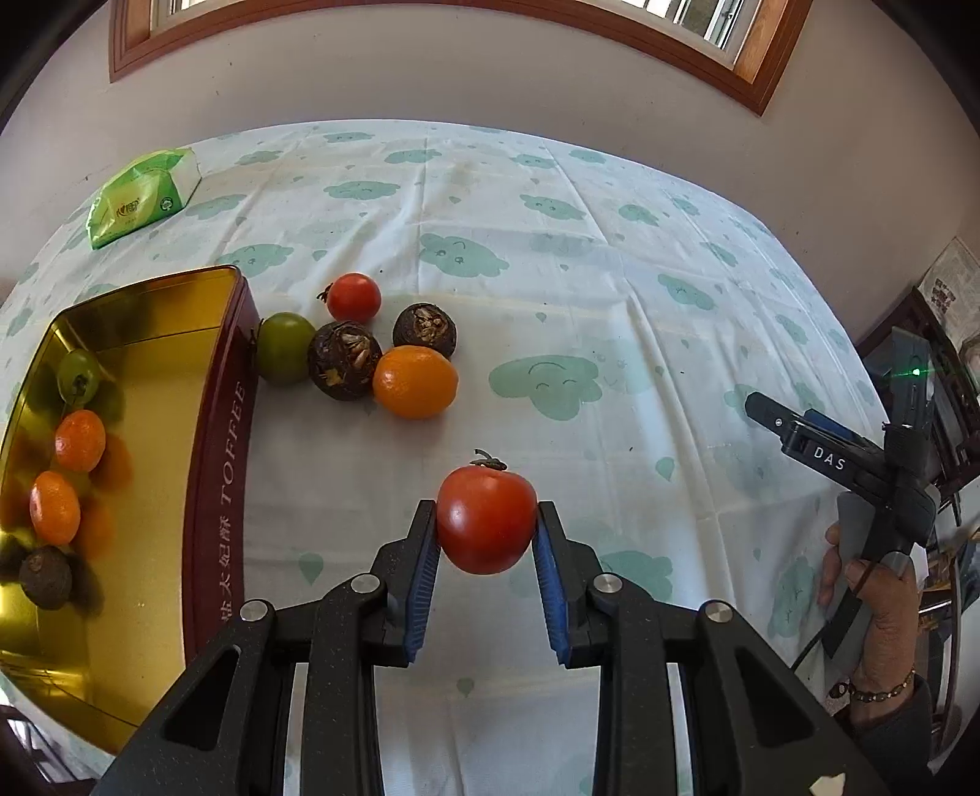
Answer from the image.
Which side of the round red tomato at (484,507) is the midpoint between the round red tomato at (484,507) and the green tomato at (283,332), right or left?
Left
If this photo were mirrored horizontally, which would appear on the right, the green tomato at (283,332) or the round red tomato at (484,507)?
The green tomato
